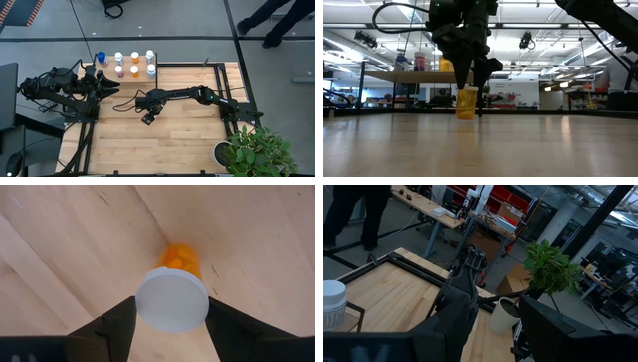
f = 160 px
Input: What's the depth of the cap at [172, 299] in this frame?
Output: The cap at [172, 299] sits about 92 mm away.
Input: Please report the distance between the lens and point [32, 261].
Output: I'd estimate 197 mm.
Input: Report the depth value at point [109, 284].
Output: 189 mm, roughly.
